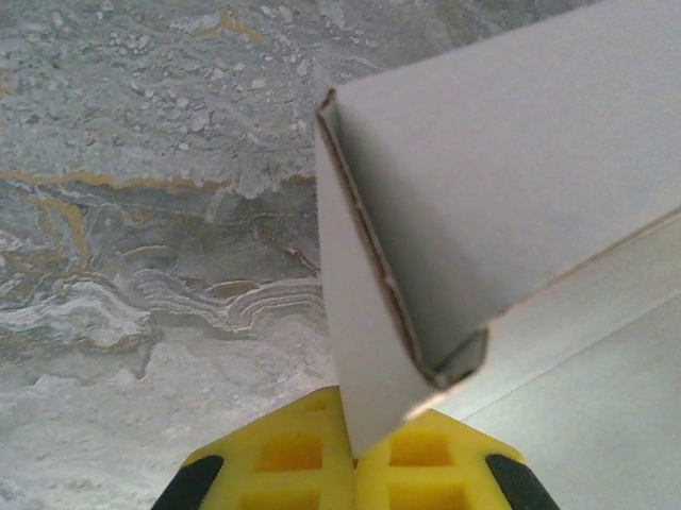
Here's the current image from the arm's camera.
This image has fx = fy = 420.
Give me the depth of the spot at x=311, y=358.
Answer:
15.7cm
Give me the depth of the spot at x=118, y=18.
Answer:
12.1cm
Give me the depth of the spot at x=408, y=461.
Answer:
7.0cm
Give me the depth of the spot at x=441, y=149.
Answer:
6.3cm
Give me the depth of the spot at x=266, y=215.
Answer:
14.3cm
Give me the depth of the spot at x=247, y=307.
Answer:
14.7cm
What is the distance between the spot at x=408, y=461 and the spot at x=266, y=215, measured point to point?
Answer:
9.5cm
